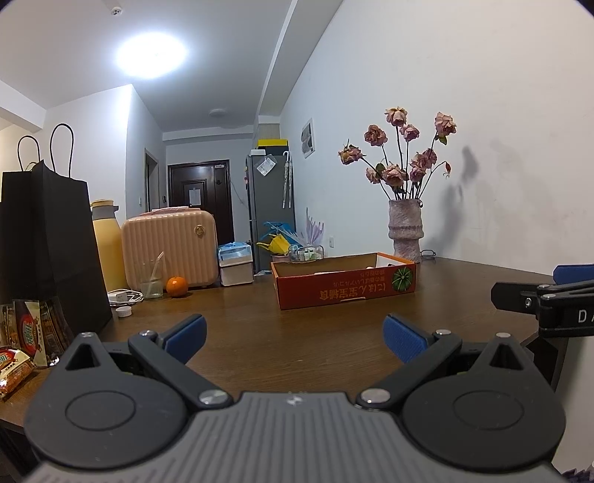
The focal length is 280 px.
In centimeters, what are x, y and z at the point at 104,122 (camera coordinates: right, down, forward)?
(-221.4, -144.7, 239.6)

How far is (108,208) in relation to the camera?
0.744 m

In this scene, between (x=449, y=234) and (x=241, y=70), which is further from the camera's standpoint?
(x=241, y=70)

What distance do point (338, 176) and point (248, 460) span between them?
2.131 metres

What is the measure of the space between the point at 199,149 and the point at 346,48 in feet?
12.641

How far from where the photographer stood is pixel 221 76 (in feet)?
9.187

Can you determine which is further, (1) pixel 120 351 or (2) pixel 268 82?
(2) pixel 268 82

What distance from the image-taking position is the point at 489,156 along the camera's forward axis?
73.9cm

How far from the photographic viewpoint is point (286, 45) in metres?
2.077

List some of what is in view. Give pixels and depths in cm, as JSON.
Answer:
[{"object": "brown table", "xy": [259, 335], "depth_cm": 45.2}, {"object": "red cardboard box", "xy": [346, 283], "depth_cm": 58.4}]

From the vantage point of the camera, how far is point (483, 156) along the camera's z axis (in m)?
0.767

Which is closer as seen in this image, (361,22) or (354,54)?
(361,22)

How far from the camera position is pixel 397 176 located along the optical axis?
79.4 centimetres

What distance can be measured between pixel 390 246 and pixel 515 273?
84.3 cm

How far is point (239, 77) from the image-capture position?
2879 millimetres

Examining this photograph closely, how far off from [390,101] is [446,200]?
643mm

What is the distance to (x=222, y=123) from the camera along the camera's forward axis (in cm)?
437.0

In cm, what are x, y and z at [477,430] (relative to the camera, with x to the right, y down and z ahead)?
(3.8, 3.9, 4.0)
